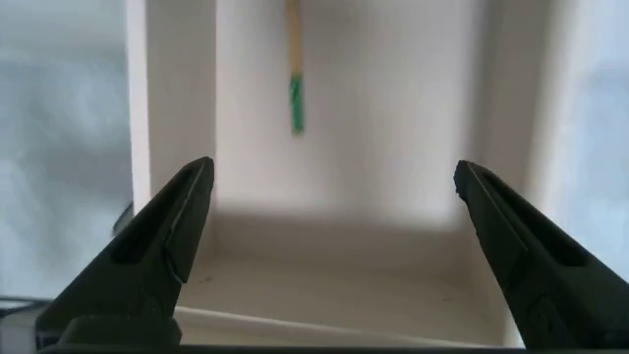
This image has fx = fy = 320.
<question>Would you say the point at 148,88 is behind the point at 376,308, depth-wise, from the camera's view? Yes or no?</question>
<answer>No.</answer>
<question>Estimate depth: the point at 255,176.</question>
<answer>Approx. 40.8 centimeters.</answer>
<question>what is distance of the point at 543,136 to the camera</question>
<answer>Approx. 23.2 centimeters.</answer>
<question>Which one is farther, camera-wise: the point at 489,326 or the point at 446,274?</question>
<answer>The point at 446,274.</answer>
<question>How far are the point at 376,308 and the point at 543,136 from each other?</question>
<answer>Approx. 20.9 centimeters.</answer>
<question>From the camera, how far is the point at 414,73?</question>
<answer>Approx. 35.4 centimeters.</answer>
